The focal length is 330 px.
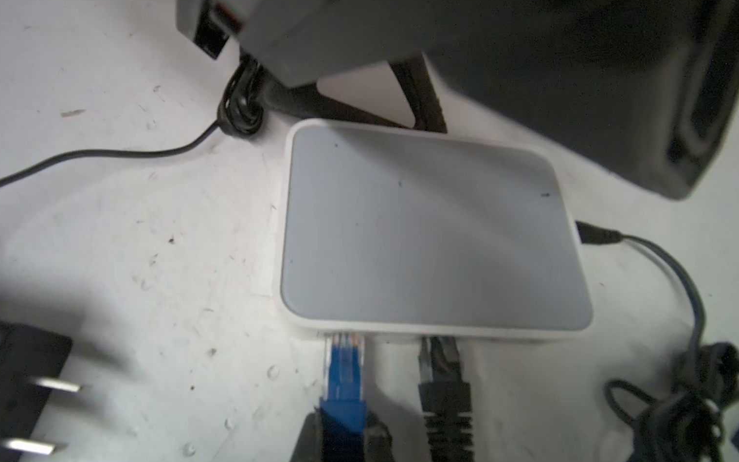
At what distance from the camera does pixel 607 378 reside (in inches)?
5.00

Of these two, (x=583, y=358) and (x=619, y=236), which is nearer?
(x=583, y=358)

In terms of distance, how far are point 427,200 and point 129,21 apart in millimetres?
158

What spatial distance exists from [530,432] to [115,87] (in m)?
0.199

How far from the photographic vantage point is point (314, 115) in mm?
121

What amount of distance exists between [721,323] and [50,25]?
1.024 ft

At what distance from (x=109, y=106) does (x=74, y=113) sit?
1.2 cm

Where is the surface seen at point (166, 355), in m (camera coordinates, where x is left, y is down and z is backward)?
(0.063, 0.036, -0.095)

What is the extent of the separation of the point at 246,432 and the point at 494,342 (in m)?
0.088

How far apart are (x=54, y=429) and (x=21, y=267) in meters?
0.049

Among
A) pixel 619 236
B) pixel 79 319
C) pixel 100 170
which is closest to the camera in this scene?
pixel 79 319

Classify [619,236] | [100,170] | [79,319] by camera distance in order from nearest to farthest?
[79,319] → [100,170] → [619,236]

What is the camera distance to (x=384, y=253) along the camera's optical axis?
0.332 ft

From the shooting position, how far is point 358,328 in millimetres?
90

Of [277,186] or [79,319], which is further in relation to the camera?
[277,186]

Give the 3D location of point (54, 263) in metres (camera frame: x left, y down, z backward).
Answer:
(0.103, 0.010, -0.098)

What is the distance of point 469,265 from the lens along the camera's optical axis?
0.349ft

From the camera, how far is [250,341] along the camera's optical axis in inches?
4.05

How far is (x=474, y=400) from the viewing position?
112mm

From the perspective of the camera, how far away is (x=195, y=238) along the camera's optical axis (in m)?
0.112

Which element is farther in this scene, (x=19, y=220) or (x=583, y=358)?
(x=583, y=358)

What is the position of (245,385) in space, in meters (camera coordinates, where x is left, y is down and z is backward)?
(0.038, 0.045, -0.097)

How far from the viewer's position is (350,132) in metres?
0.117
